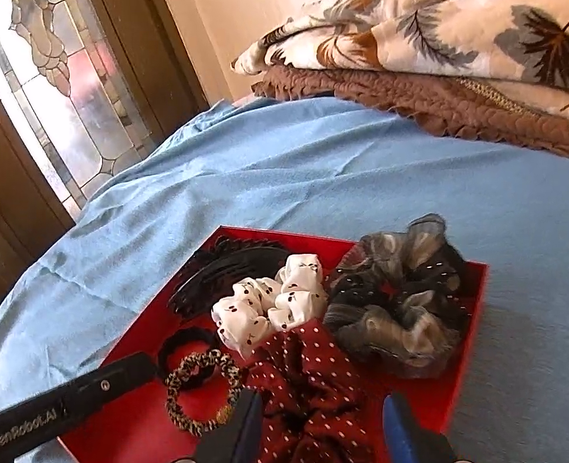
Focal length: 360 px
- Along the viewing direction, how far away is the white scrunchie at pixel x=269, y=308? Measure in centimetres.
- 23.8 centimetres
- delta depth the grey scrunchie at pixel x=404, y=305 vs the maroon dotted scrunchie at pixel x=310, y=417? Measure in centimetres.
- 2.5 centimetres
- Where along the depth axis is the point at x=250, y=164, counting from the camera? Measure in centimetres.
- 49.7 centimetres
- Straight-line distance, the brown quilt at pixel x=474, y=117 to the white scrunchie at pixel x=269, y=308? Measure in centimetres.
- 37.2 centimetres
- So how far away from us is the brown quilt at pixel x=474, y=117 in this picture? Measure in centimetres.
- 41.2 centimetres
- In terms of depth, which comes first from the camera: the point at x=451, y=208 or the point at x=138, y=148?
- the point at x=451, y=208
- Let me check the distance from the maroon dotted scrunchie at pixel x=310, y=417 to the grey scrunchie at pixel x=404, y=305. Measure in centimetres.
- 8.2 centimetres
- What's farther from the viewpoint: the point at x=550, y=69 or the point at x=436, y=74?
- the point at x=436, y=74
